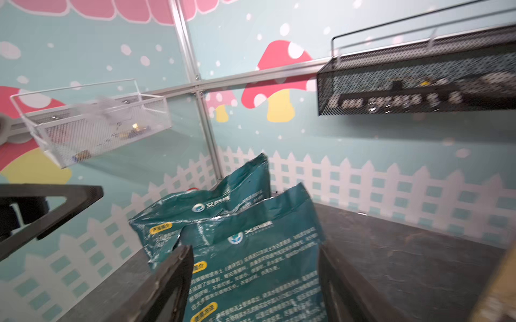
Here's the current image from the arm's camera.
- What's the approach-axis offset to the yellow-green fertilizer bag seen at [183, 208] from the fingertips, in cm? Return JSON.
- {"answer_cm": 15.8}
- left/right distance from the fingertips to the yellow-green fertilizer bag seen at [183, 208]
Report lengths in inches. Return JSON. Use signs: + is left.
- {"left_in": 4.5}
